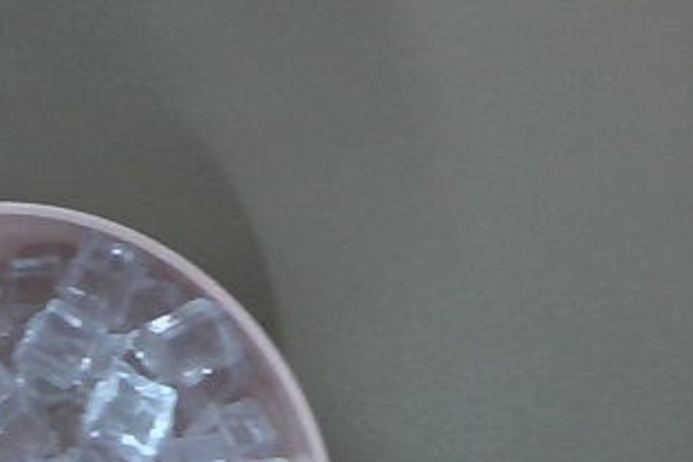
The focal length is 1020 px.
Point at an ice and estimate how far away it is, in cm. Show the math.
Pixel: (186, 343)
Edge pixels: (173, 314), (204, 377)
Apparent size = √((204 − 173)² + (377 − 314)²) = 70 px
Physical size ≈ 2.4 cm
Depth = focal length × physical size ÷ apparent size = 1020 × 2.4 ÷ 70 = 35.0 cm
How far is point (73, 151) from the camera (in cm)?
40.9
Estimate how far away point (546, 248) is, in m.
0.401
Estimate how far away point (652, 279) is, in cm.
39.9
